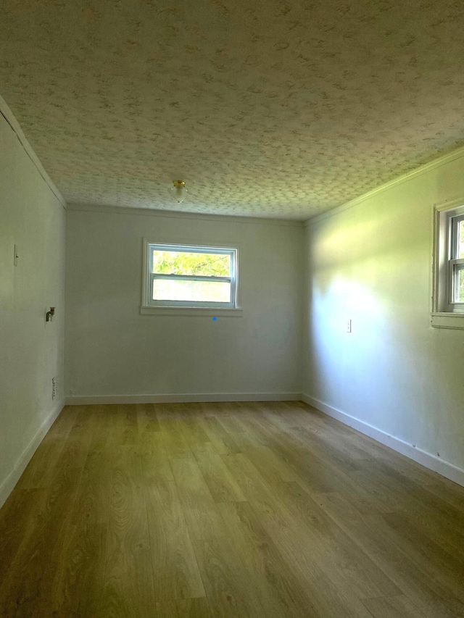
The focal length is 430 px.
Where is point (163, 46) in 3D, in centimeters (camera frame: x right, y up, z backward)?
(-30, 116, -190)

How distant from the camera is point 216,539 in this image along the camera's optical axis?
2.20 m

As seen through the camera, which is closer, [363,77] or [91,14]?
[91,14]

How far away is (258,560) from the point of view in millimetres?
2025

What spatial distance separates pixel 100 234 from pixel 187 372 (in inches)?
77.1

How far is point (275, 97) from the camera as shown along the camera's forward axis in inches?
92.0

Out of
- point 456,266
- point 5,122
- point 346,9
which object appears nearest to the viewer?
point 346,9

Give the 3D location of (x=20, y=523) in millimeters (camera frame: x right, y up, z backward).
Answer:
(-1137, -1154, -2309)

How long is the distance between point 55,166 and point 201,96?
1840 mm

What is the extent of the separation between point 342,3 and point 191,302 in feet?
13.2

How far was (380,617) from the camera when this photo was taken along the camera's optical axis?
5.42ft

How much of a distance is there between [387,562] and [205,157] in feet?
9.36

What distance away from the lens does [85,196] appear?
463cm

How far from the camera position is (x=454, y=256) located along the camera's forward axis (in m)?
3.22

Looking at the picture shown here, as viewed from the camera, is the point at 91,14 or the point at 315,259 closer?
the point at 91,14

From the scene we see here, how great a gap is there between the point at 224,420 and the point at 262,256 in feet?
7.15

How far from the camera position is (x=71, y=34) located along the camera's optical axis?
1813mm

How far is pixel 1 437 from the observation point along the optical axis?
2.50 meters

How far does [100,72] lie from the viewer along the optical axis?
2102mm

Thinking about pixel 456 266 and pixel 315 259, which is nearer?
pixel 456 266

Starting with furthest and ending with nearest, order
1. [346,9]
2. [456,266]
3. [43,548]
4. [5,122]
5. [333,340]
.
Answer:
[333,340]
[456,266]
[5,122]
[43,548]
[346,9]

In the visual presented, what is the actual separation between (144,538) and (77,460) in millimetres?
1288

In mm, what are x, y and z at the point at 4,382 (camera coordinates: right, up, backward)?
(-1349, -434, -2547)
